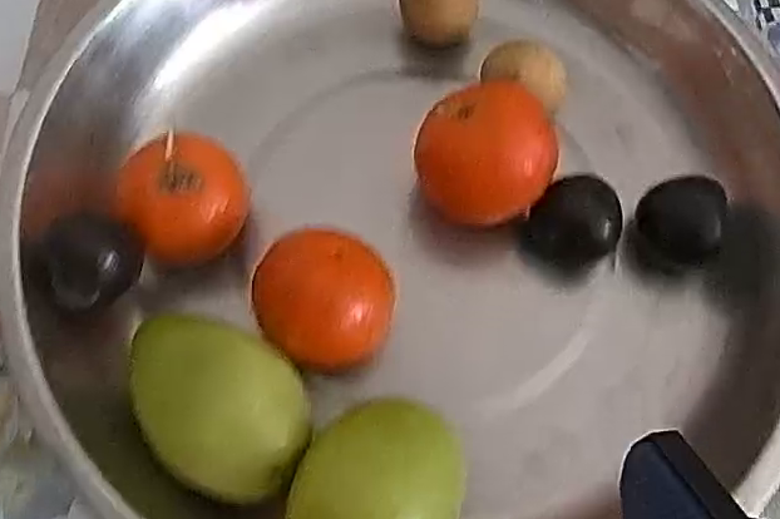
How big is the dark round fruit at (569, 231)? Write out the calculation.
Real size ≈ 2.7 cm
Edge pixels: (553, 264), (597, 176)
Size in the image = sqrt((597 - 553)^2 + (264 - 176)^2) = 98 px
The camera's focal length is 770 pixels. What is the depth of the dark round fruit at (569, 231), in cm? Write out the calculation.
Distance from the camera = focal length * real size / size in the image = 770 * 2.7 / 98 = 21.2 cm
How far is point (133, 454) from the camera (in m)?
0.18
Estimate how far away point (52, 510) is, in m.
0.20
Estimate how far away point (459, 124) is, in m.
0.20
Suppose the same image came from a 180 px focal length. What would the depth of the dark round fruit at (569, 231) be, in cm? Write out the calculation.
Distance from the camera = focal length * real size / size in the image = 180 * 2.7 / 98 = 5.0 cm
